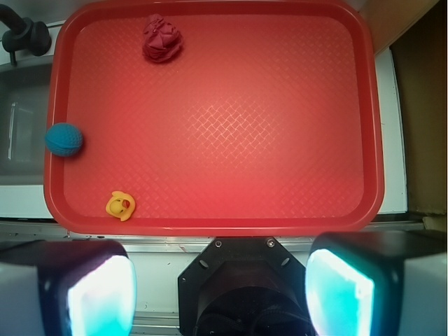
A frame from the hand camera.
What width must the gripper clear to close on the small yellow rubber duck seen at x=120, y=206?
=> About 3.0 centimetres
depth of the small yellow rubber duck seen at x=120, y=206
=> About 26.3 centimetres
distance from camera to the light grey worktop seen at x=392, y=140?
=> About 28.5 centimetres
